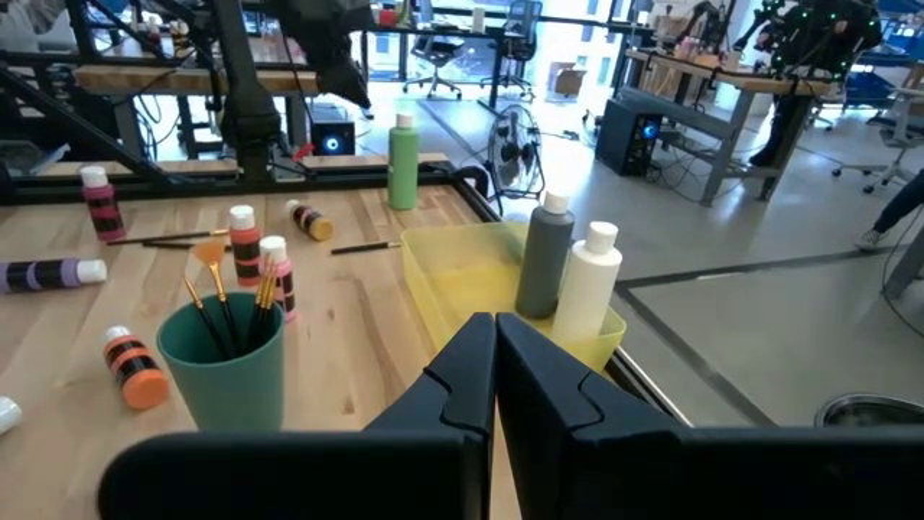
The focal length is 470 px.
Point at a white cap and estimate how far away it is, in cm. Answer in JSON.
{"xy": [241, 211], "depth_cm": 55.4}
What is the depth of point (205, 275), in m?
0.600
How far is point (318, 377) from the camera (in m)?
0.471
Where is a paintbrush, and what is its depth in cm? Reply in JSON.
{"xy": [197, 301], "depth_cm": 36.3}
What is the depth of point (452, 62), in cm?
493.3
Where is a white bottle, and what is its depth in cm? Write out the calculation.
Position in the image: (595, 259)
Edge pixels: (564, 278), (611, 291)
Apparent size = √((611 - 564)² + (291 - 278)²) = 49 px
Actual size ≈ 4.7 cm
Depth = focal length · actual size / apparent size = 470 · 4.7 / 49 = 45.1 cm
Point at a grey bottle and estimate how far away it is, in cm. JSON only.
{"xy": [546, 250], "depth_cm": 53.1}
